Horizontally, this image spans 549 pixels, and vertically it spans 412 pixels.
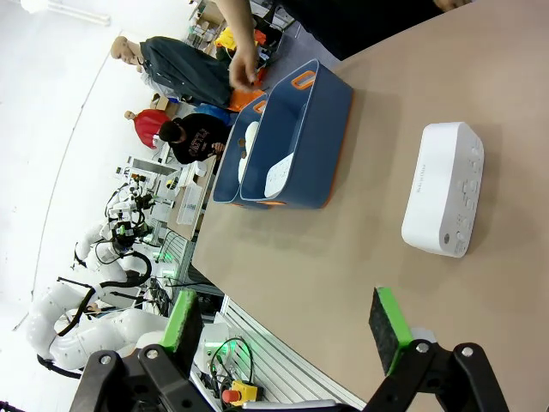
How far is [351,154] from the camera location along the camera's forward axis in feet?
1.711

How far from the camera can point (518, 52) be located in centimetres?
26.3

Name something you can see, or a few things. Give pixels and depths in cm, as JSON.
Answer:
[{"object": "loose clock", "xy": [443, 190], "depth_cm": 26.6}, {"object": "tan table", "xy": [343, 249], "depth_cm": 47.3}]

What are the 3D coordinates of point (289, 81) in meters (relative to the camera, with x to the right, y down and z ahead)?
(0.031, -0.284, 0.635)

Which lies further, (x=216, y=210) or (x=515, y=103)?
(x=216, y=210)

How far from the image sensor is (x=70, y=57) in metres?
3.607

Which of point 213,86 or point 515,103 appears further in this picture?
point 213,86

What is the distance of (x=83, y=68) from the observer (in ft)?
12.343

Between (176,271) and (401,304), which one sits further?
(176,271)

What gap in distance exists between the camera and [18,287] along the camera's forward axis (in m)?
3.375

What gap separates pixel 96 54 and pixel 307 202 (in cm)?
498.6

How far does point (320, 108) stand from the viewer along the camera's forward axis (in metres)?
0.513

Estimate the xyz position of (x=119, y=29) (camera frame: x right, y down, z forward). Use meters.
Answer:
(-2.495, -2.918, 3.925)

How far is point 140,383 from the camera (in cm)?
8.6

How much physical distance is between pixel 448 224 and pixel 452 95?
0.207 meters

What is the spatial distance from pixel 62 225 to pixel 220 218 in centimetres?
408.4

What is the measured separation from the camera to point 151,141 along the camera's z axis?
493.7 cm

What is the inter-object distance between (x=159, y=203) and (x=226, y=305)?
2.308m
